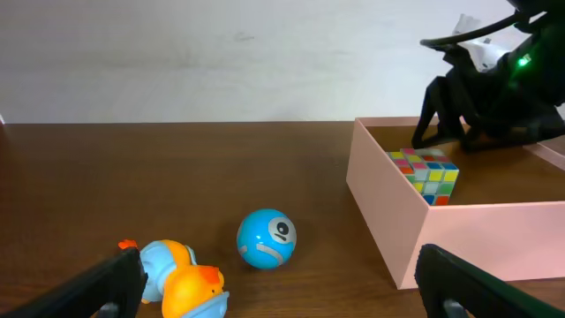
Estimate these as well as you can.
1. Which direction, left or right, must x grow across the image so that the colour cube seen at (428, 169) gets a larger x than the blue ball?
Right.
2. Shifting the colour cube seen at (428, 169) which way, left or right in the camera view, would widen the horizontal gap between it and the blue ball?
Right.
